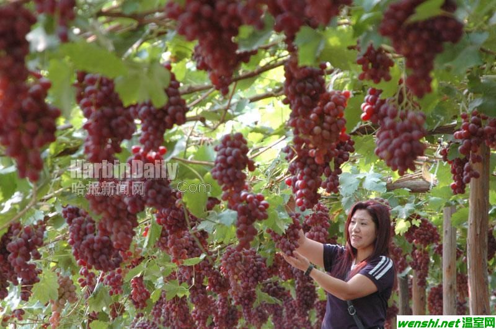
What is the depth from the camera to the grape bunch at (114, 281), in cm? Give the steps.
Edges: (114, 269), (114, 294)
Real size across the view ≈ 19.0 cm
Size in pixels = 294 - 269 = 25 px
Focal length ≈ 1320 px
Depth = focal length × real size / size in pixels = 1320 × 19.0 / 25 = 1003.2 cm
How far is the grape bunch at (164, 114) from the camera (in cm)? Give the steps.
Edges: (169, 64), (145, 151)
Real size across the view ≈ 29.4 cm
Size in pixels = √((169 - 145)² + (151 - 64)²) = 90 px
Depth = focal length × real size / size in pixels = 1320 × 29.4 / 90 = 431.2 cm
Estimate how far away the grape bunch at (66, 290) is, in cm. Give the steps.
Edges: (67, 276), (60, 312)
Real size across the view ≈ 31.0 cm
Size in pixels = √((67 - 60)² + (312 - 276)²) = 37 px
Depth = focal length × real size / size in pixels = 1320 × 31.0 / 37 = 1105.9 cm
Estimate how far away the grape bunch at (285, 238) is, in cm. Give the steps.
Edges: (268, 233), (298, 215)
Real size across the view ≈ 22.6 cm
Size in pixels = √((298 - 268)² + (233 - 215)²) = 35 px
Depth = focal length × real size / size in pixels = 1320 × 22.6 / 35 = 852.3 cm
